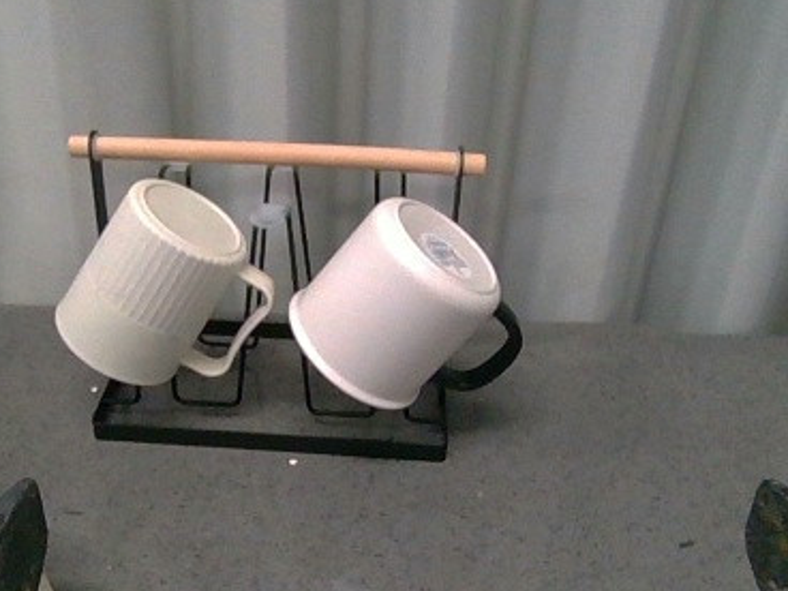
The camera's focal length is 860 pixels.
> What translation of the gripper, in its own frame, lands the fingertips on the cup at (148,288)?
Left: 9.7 centimeters; down: 15.3 centimeters; forward: 33.3 centimeters.
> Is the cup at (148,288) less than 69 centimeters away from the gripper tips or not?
Yes.
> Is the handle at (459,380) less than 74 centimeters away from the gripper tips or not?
Yes.
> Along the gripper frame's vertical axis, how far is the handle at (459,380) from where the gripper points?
Down: 22.7 centimeters.
